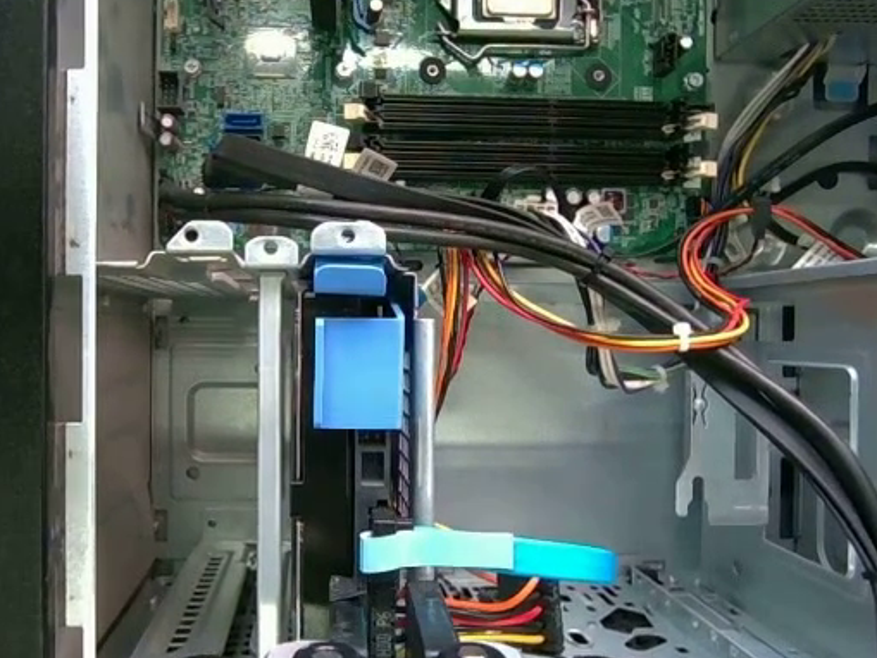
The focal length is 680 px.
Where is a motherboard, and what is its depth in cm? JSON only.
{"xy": [455, 52], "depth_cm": 29.7}
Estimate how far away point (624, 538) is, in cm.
32.0
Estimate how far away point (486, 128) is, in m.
0.29
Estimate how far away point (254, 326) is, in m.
0.31
